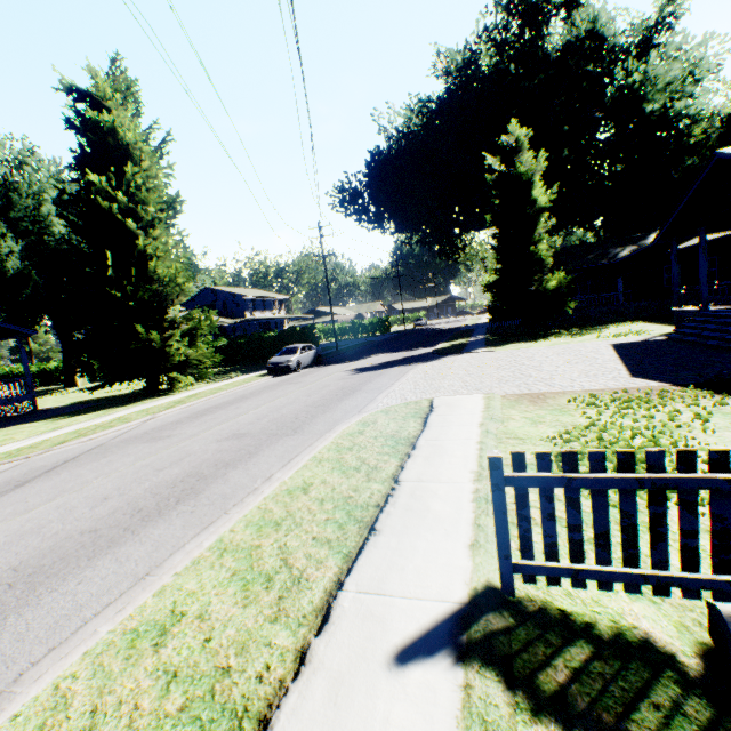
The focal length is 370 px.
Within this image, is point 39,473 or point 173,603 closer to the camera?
point 173,603

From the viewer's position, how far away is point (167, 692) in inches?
105

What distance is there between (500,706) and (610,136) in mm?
53755

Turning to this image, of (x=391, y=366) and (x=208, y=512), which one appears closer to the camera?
(x=208, y=512)

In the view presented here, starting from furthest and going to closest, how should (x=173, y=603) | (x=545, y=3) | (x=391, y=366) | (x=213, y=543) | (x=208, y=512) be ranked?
(x=545, y=3) > (x=391, y=366) > (x=208, y=512) > (x=213, y=543) > (x=173, y=603)

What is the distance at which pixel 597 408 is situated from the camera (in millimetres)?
7961

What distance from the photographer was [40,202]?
29469mm

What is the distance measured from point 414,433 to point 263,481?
313 centimetres

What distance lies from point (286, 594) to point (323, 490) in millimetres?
2117

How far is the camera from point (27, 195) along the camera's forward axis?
28516 millimetres

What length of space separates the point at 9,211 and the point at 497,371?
39141 mm

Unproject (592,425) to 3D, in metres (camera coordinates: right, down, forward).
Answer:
(4.32, 1.14, 6.97)

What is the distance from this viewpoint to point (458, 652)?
266 cm

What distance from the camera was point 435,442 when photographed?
6973mm

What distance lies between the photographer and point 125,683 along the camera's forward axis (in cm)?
278

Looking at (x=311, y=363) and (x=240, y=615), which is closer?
(x=240, y=615)

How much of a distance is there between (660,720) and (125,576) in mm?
5124

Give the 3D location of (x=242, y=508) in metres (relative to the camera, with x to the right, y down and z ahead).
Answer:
(-1.80, 2.10, 5.35)

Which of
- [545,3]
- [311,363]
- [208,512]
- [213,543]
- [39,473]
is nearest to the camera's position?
[213,543]

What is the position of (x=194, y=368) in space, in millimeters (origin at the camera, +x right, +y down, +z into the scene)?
(-10198, 171, 21828)

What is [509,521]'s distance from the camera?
4328 mm

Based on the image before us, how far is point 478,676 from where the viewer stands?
246cm

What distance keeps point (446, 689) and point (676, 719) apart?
1.46m
